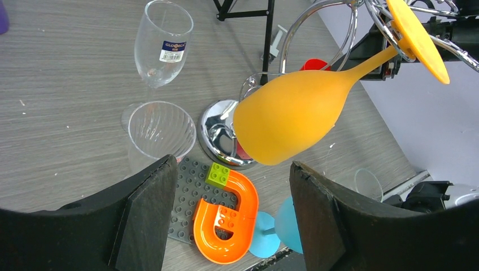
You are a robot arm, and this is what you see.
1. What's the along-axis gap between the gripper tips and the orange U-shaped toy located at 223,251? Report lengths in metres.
0.016 m more.
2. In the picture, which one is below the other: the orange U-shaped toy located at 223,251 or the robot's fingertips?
The orange U-shaped toy located at 223,251 appears below the robot's fingertips in the picture.
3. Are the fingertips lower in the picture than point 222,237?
No.
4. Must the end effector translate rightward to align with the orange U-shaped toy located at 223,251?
no
